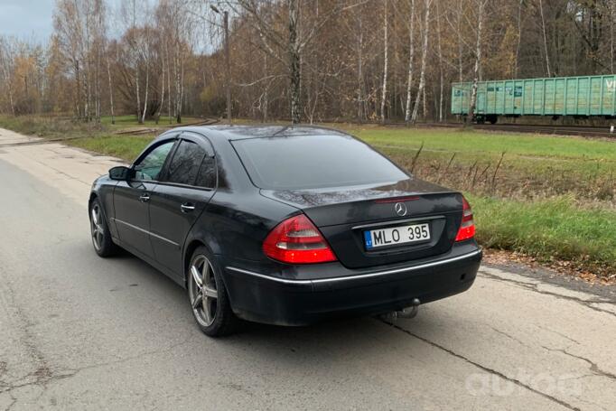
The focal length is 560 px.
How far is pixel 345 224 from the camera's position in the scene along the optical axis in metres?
3.51

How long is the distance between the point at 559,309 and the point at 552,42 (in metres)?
50.5

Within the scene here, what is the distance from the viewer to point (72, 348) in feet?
13.0

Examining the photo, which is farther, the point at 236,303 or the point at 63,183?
the point at 63,183

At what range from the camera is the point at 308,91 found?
3541cm

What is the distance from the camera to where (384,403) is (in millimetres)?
3145

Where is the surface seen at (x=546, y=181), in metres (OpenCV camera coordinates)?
(5.37, -0.55, 12.58)

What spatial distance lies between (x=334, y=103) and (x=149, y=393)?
3789 cm

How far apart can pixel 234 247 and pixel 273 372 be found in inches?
33.4

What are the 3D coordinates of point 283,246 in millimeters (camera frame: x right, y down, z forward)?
(-154, 251, 3447)

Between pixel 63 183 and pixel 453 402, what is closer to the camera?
pixel 453 402

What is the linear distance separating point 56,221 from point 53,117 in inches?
2139

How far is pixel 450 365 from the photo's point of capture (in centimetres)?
364

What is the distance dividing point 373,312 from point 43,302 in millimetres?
3116

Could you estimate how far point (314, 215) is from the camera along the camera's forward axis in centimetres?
347

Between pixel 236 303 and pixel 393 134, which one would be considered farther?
pixel 393 134

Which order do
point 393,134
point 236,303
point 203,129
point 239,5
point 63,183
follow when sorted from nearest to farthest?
point 236,303 → point 203,129 → point 63,183 → point 239,5 → point 393,134

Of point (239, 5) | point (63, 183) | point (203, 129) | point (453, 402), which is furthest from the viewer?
point (239, 5)

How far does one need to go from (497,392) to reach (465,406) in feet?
0.92

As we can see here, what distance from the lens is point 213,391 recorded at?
130 inches

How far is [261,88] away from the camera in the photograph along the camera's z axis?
21438mm

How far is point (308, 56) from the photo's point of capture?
26781 millimetres

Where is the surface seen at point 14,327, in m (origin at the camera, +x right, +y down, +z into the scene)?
(-2.30, 0.95, 4.36)
